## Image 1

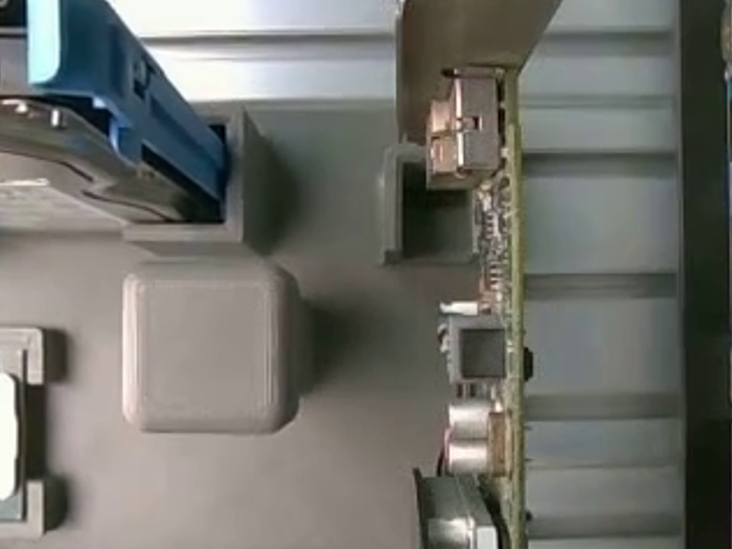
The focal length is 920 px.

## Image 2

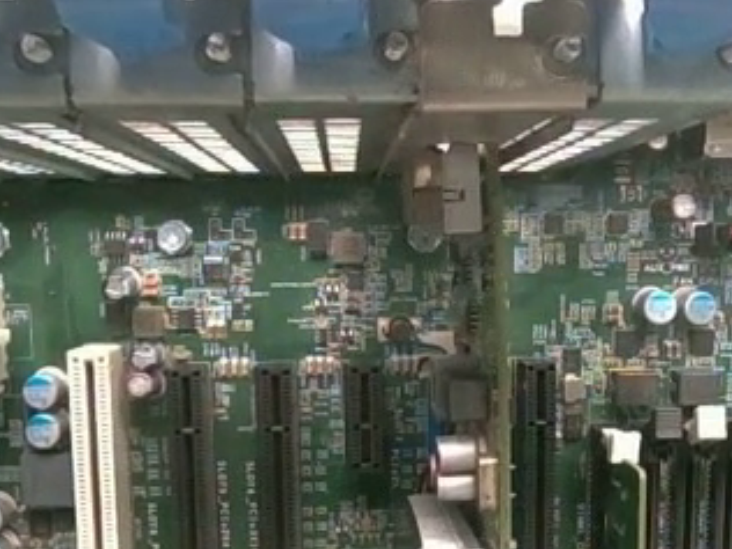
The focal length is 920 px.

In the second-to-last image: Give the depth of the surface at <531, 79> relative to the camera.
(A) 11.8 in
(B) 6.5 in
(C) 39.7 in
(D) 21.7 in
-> A
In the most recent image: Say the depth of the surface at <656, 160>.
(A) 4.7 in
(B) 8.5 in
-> B
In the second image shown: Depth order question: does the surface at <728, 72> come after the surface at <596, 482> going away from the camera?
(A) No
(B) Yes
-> A
